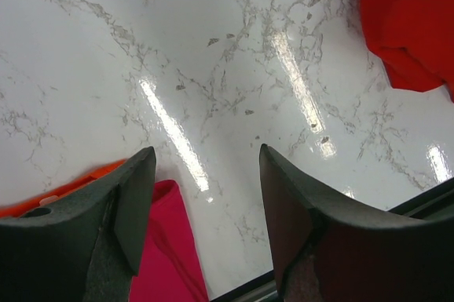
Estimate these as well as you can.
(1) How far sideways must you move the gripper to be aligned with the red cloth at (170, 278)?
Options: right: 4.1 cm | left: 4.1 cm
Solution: left: 4.1 cm
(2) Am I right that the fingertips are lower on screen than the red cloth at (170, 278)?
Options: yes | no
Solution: no
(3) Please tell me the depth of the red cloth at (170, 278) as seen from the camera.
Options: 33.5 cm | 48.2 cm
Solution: 33.5 cm
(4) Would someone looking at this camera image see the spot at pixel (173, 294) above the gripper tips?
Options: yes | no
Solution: no
